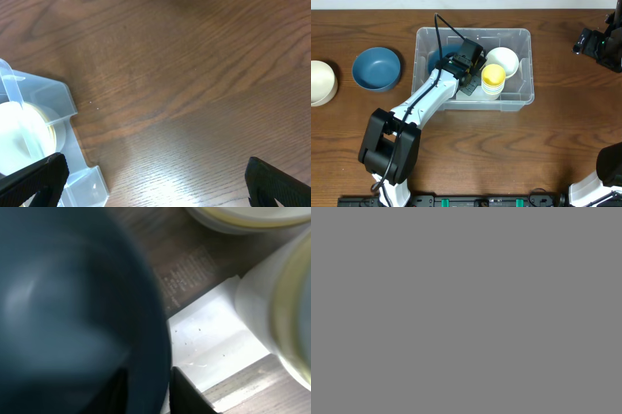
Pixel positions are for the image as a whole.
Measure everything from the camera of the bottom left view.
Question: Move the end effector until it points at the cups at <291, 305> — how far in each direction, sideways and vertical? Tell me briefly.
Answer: Correction is 2.2 inches to the right and 1.7 inches up.

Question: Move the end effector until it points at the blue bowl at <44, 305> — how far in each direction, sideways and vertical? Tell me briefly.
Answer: Correction is 3.4 inches to the left and 0.1 inches up.

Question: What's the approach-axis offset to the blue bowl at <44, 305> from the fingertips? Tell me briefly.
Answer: 3.1 inches along the approach axis.

